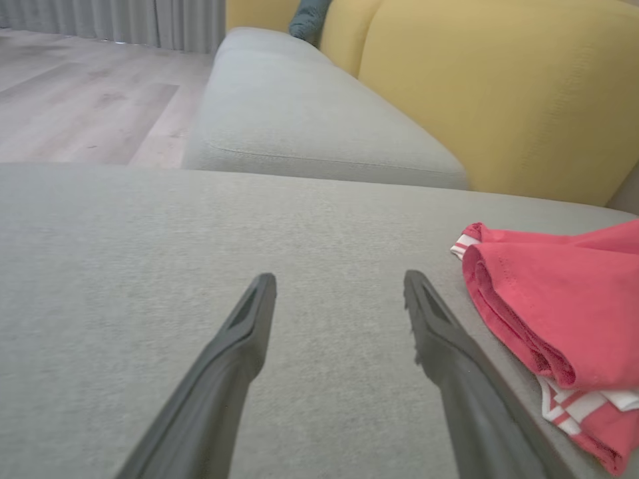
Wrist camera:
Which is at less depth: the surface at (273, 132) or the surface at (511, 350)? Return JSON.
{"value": "surface at (511, 350)"}
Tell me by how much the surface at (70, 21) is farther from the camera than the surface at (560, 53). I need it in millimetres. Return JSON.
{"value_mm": 2411}
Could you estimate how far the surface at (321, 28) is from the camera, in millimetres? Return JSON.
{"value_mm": 2138}
